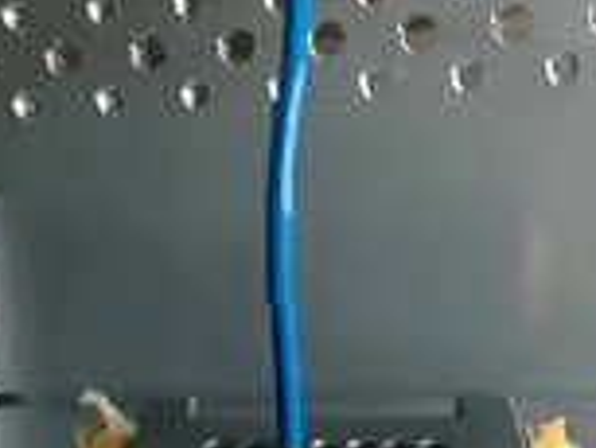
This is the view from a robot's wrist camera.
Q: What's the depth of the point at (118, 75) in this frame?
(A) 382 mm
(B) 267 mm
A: B
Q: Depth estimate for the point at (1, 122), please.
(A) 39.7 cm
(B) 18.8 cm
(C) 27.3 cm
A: C
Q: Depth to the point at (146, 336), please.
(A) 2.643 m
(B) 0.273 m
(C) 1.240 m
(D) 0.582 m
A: B
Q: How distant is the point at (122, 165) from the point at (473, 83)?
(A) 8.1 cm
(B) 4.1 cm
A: A
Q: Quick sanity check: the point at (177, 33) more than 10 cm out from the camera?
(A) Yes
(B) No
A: A
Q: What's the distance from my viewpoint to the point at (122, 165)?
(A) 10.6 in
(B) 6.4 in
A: A
